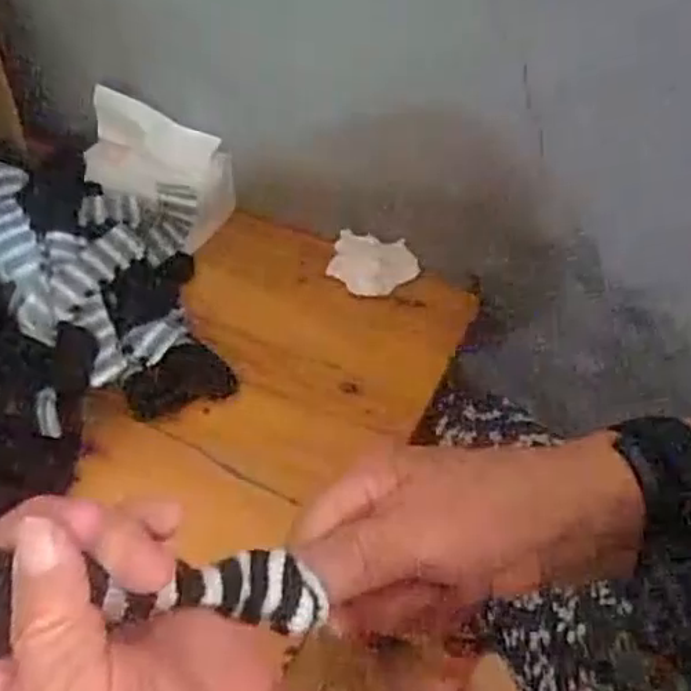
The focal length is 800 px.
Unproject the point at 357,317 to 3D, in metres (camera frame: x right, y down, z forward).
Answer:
(0.011, -0.025, 0.707)

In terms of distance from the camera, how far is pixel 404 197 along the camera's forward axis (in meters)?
0.741

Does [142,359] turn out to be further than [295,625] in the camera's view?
Yes

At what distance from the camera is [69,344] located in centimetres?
60.5

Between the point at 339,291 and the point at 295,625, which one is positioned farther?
the point at 339,291

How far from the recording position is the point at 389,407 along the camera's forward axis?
0.652 metres

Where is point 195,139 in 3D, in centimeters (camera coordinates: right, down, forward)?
(-13.9, -19.1, 73.0)

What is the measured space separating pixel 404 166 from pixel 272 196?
14.7 cm

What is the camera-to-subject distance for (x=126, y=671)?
244 mm

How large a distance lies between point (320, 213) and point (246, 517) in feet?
1.036

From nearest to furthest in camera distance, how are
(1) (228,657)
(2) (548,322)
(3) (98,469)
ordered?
1. (1) (228,657)
2. (3) (98,469)
3. (2) (548,322)

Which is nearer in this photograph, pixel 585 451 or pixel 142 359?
pixel 585 451

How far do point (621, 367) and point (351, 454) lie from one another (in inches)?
9.96

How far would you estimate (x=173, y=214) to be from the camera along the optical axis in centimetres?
70.8

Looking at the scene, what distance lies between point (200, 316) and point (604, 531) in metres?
0.458

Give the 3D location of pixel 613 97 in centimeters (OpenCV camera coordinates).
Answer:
(19.7, -18.2, 56.6)

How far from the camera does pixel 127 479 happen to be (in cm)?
61.5

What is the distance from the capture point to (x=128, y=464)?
618 millimetres

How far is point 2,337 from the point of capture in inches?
23.22

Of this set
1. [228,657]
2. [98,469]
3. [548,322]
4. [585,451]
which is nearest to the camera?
[228,657]

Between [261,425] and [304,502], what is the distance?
7.1 centimetres

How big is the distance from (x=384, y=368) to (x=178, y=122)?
29.5 centimetres

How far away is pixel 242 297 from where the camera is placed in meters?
0.721
